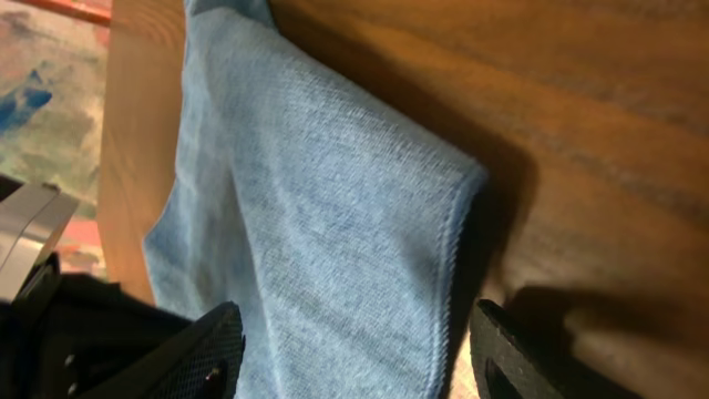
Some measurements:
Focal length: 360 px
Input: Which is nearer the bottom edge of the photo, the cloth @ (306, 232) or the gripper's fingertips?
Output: the gripper's fingertips
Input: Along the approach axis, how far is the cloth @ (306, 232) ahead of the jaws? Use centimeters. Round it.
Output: 5 cm
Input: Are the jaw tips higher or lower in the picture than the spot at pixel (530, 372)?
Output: higher
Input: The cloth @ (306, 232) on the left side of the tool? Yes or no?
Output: yes
